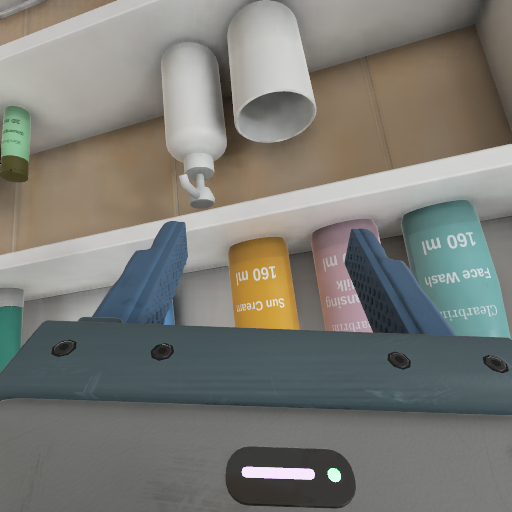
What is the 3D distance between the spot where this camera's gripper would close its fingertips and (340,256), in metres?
0.116

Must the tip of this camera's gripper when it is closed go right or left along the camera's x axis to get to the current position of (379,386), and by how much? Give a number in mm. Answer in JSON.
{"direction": "right", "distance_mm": 19}

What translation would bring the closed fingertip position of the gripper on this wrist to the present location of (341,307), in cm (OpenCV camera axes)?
(6.0, 4.6, 9.2)

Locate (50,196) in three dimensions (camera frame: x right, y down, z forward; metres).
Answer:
(-0.288, -0.083, 0.464)

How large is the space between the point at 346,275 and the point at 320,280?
0.078 ft

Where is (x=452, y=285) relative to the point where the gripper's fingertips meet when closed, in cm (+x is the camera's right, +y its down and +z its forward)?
(13.5, 2.8, 7.3)

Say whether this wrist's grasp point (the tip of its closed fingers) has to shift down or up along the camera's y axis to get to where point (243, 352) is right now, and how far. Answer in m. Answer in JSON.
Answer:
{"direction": "down", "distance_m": 0.027}

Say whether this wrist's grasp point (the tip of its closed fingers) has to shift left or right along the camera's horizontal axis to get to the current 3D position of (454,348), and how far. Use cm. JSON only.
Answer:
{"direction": "right", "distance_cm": 3.9}

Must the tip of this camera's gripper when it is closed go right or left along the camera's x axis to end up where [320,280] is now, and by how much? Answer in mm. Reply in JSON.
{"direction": "right", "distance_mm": 48}

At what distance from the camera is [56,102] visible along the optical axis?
0.397 meters

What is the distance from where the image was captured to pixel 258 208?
0.767 feet

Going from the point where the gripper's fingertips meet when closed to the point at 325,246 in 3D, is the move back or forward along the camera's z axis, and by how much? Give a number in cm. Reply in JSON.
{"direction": "forward", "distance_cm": 10.7}

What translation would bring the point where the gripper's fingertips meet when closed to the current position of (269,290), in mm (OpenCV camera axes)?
(5, 35, 108)

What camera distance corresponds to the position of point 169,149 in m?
0.334

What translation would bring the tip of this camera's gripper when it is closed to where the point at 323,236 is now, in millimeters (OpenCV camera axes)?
(50, -10, 109)

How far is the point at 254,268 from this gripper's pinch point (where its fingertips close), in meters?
0.115

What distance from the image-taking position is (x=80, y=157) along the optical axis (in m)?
0.465

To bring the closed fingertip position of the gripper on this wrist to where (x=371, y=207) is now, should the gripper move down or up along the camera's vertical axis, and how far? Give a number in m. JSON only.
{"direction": "up", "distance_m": 0.029}

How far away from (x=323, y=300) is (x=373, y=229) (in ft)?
0.228

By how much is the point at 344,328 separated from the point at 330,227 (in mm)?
81
